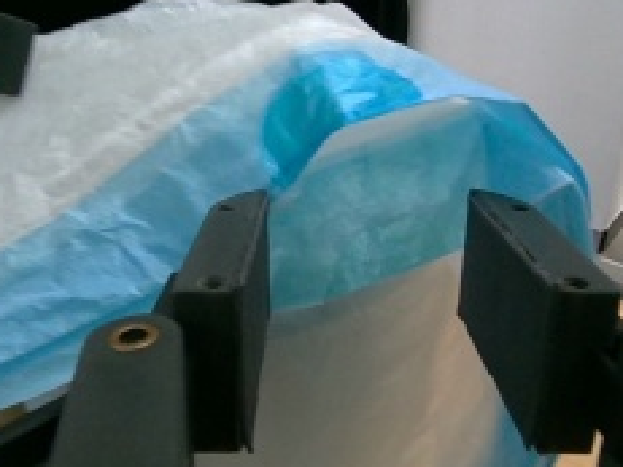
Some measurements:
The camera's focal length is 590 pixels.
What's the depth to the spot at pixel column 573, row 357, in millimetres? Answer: Somewhere near 73 millimetres.
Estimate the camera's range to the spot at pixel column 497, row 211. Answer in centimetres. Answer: 9.4 centimetres or so.
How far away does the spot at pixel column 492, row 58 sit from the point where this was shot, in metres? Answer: Close to 1.746 metres.
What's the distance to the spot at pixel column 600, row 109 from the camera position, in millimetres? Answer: 1629 millimetres, roughly.
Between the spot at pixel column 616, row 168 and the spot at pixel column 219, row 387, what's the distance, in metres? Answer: approx 1.839 metres
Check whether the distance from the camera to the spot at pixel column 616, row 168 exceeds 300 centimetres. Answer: no
